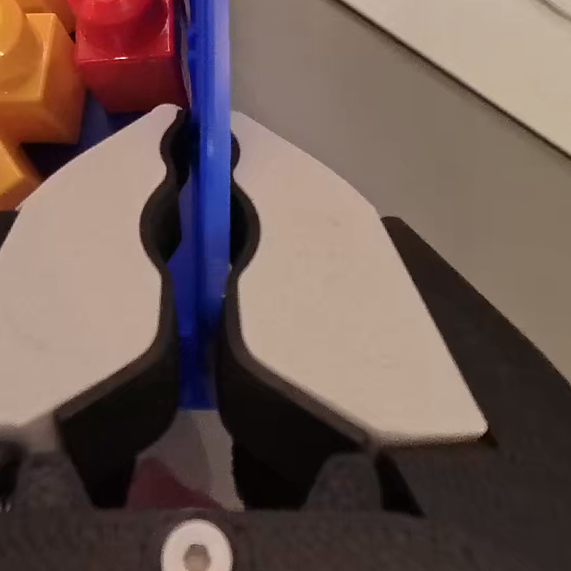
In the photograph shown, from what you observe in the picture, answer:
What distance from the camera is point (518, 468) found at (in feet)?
0.24

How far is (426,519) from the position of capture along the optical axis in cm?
6.6

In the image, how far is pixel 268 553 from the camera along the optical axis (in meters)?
0.06

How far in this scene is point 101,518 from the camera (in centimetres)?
5.7

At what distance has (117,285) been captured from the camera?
0.267ft

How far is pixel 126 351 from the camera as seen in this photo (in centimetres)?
7.4
